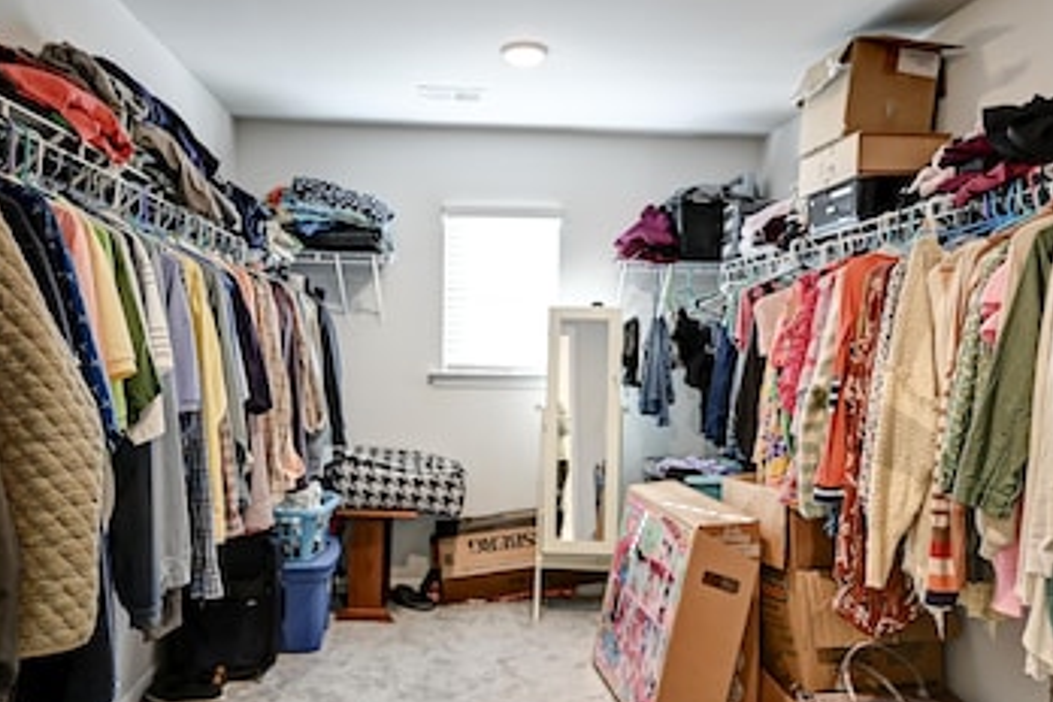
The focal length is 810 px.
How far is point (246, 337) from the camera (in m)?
2.320
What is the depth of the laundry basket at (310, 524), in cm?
322.7
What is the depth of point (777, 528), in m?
2.430
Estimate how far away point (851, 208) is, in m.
2.463
